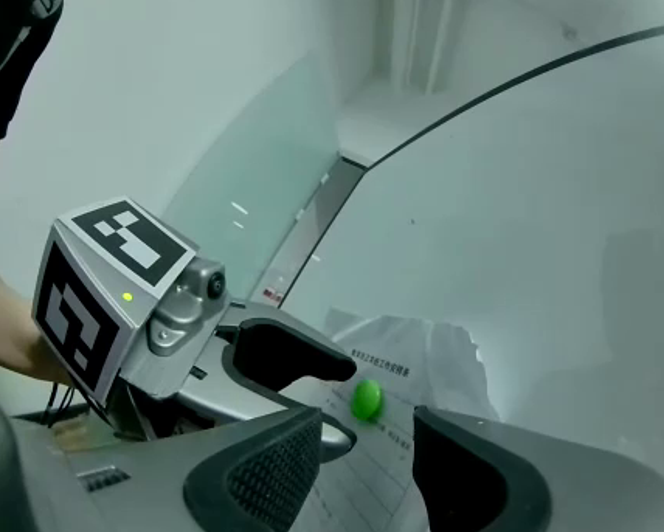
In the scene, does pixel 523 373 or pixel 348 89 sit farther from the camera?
pixel 348 89

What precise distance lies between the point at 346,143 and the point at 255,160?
97.0 cm

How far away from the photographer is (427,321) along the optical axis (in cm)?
14.6

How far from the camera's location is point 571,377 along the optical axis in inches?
2.25

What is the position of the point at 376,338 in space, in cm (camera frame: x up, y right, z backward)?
(-6.1, 3.6, -18.6)

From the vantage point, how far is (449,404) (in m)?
0.098

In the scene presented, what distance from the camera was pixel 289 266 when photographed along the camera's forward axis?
2.270 meters

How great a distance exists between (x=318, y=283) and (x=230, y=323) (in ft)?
0.927

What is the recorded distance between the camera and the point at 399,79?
6.314 feet

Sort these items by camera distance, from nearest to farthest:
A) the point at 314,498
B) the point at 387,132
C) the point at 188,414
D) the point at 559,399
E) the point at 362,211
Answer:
the point at 559,399, the point at 188,414, the point at 314,498, the point at 362,211, the point at 387,132

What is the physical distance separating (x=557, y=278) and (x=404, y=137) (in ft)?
6.907

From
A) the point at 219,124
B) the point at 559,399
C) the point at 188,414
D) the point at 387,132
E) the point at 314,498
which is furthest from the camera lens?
the point at 387,132

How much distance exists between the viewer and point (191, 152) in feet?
3.488

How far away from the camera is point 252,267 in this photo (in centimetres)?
149.0

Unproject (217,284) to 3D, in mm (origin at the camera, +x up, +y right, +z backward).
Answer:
(-10, -70, -140)

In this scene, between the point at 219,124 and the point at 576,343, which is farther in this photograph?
the point at 219,124

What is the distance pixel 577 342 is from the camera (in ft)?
0.204

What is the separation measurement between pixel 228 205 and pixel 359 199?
849mm

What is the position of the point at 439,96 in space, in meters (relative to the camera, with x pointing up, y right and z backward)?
(1.725, 1.003, -1.940)

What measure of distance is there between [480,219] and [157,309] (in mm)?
221

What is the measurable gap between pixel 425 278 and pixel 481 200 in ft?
0.275

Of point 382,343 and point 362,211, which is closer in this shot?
point 382,343

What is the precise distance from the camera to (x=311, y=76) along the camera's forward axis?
46.65 inches
